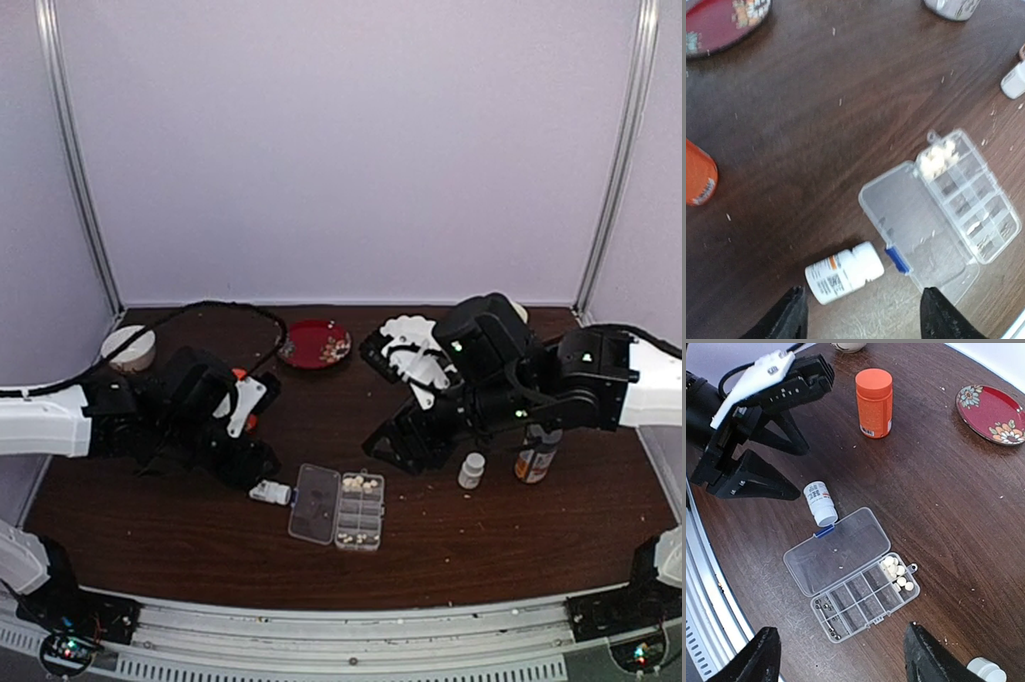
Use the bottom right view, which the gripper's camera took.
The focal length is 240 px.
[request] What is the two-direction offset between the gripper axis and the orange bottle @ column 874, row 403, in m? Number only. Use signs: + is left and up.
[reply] (-0.048, 0.100)
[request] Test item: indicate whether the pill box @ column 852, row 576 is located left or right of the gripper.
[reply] right
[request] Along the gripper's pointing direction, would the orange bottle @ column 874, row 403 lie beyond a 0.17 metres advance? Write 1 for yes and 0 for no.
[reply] 1
